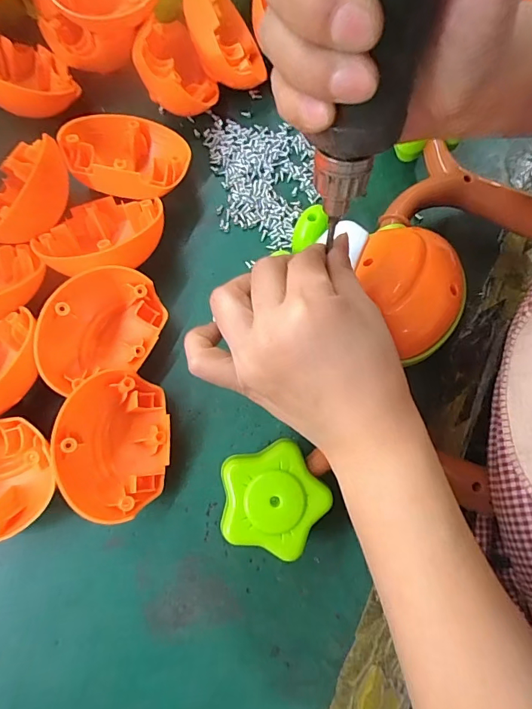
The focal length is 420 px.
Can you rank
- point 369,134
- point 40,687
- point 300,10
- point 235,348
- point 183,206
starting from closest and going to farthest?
point 300,10 → point 369,134 → point 235,348 → point 40,687 → point 183,206

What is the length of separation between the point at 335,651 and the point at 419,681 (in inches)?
4.23

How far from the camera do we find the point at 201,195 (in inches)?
13.66

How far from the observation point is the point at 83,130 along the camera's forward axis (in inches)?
12.59

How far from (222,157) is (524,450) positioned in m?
0.304

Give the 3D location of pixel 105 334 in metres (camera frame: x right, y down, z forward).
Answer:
(-0.117, -0.015, 0.309)

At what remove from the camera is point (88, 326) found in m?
0.304

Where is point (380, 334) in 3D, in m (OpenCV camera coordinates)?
(0.054, -0.009, 0.199)

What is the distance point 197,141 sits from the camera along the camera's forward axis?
14.12 inches

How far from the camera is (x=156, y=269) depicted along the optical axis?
328 mm

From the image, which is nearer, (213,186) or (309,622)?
(309,622)

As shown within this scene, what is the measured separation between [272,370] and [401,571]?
0.104 metres

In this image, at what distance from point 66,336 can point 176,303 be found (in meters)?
0.081

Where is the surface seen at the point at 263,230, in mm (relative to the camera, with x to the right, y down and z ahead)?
(-2, -99, 340)

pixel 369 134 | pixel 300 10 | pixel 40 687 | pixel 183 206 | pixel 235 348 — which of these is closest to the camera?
pixel 300 10

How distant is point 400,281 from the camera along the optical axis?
25.7 cm

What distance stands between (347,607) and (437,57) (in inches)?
11.83

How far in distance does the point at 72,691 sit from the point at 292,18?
36.0 centimetres

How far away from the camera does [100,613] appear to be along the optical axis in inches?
10.65

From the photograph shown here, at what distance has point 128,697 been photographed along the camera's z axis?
261mm

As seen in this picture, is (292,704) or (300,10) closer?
(300,10)

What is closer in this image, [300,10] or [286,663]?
[300,10]

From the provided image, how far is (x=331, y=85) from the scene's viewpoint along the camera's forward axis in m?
0.142
